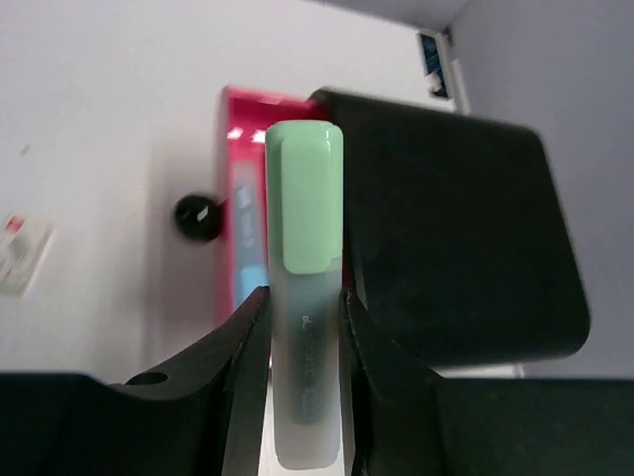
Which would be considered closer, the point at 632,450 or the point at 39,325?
the point at 632,450

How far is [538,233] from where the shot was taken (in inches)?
12.28

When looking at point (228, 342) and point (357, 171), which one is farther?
point (357, 171)

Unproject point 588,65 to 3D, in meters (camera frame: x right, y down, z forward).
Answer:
(0.291, -0.184, 0.464)

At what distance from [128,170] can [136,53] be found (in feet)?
0.435

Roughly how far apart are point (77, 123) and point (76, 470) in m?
0.432

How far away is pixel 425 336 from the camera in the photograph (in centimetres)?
25.1

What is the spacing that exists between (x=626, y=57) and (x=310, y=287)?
18.35 inches

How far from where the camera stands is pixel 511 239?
300 mm

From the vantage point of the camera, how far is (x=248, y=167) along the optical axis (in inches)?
11.16

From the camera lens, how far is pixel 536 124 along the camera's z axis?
1.717 feet

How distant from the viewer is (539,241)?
0.310 metres

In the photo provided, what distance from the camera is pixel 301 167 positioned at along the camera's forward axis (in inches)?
5.00

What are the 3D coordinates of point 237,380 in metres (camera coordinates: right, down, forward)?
(-0.015, 0.026, 0.080)

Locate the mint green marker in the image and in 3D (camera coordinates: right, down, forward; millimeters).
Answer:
[303, 199], at (-4, -11, 129)

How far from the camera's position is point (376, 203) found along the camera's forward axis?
0.265 metres

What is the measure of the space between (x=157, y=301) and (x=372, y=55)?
415 mm

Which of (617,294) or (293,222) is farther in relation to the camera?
(617,294)
